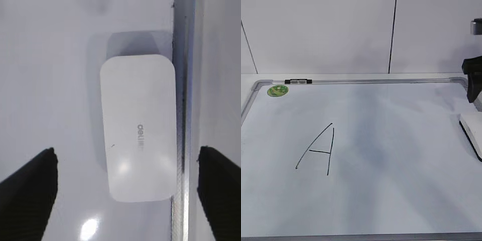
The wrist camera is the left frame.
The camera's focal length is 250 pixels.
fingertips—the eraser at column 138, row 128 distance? About 10 cm.
